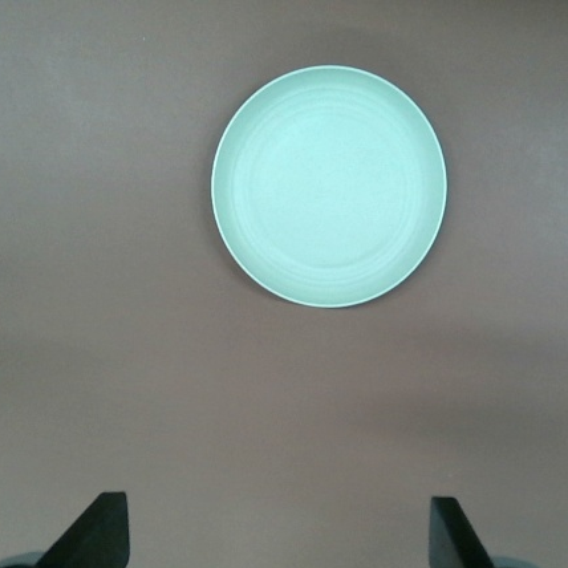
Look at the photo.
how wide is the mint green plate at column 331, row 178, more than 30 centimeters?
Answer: no
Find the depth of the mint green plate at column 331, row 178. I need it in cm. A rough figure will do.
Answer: Somewhere near 51 centimeters.
